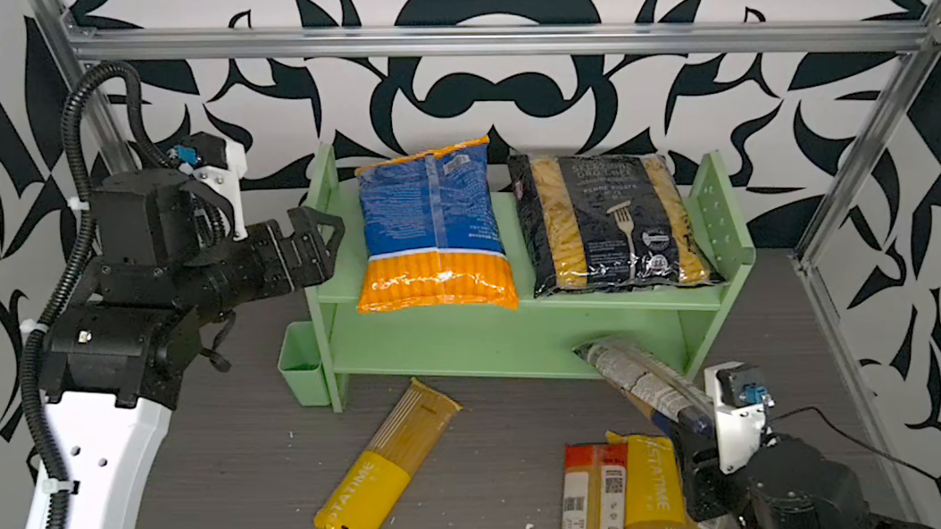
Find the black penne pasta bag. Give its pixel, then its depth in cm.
(595, 222), 80.9 cm
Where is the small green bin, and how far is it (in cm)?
(306, 373), 95.2 cm
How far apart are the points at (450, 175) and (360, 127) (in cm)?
28.3
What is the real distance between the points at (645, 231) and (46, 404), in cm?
61.8
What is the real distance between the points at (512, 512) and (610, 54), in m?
0.672
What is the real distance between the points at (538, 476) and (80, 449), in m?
0.650
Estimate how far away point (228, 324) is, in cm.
58.7
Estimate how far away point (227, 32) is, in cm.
95.6
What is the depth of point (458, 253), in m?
0.784
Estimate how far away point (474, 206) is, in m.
0.821
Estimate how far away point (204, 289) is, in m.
0.527
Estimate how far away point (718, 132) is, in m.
1.094
